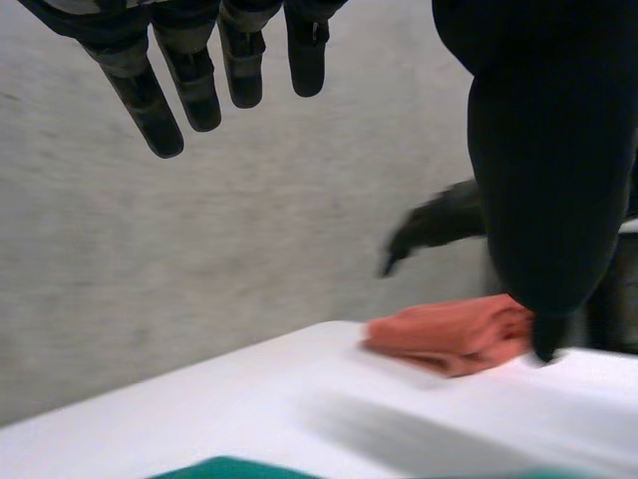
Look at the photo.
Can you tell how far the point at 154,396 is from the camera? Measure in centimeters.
54.8 centimeters
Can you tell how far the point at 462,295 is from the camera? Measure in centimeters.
146.0 centimeters
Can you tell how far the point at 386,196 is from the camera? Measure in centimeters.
112.1 centimeters
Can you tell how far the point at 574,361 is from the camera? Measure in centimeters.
53.3 centimeters
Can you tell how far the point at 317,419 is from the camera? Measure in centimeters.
43.3 centimeters
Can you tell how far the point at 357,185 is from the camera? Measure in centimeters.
102.7 centimeters
